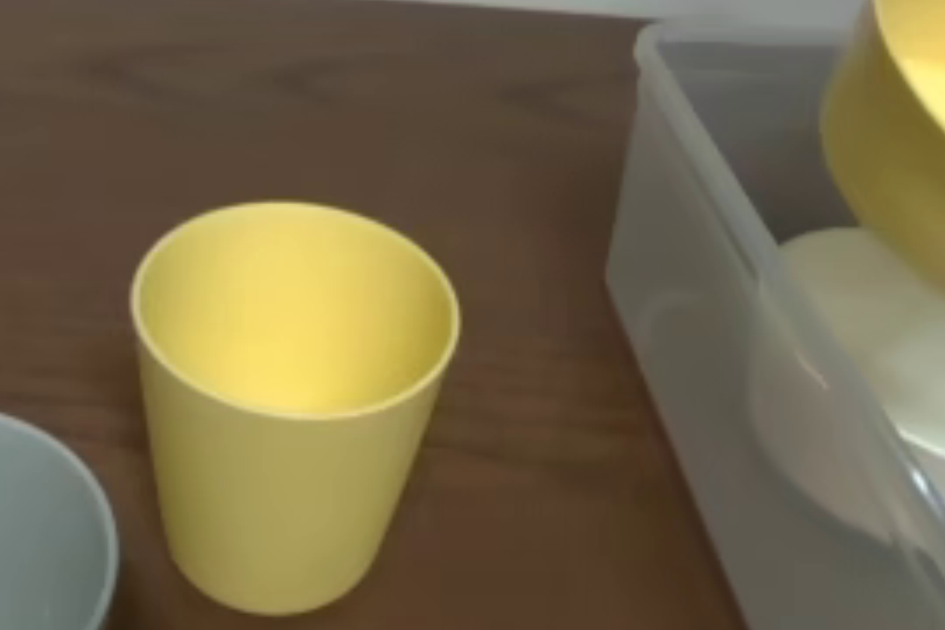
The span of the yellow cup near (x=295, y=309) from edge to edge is 0.063 m.
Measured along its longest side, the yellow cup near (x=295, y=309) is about 0.102 m.
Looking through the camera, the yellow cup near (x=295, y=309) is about 0.302 m away.
